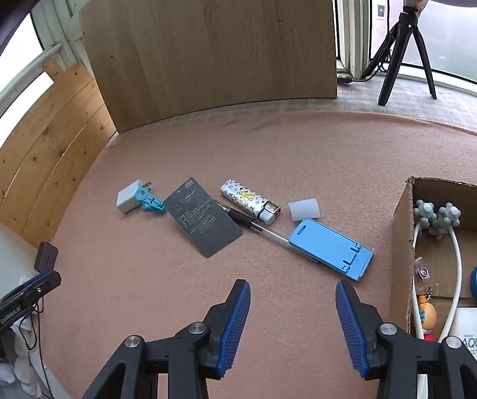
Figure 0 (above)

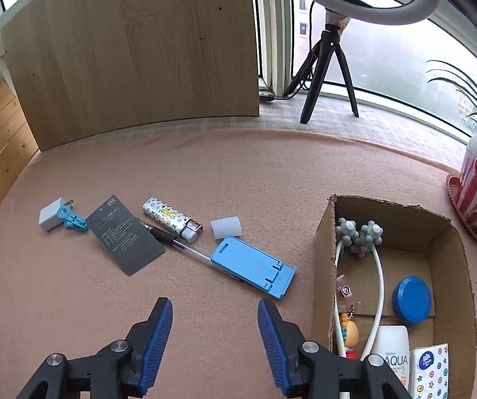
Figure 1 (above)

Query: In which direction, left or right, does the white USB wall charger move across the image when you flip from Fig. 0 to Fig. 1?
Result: left
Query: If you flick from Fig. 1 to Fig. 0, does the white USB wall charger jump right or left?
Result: right
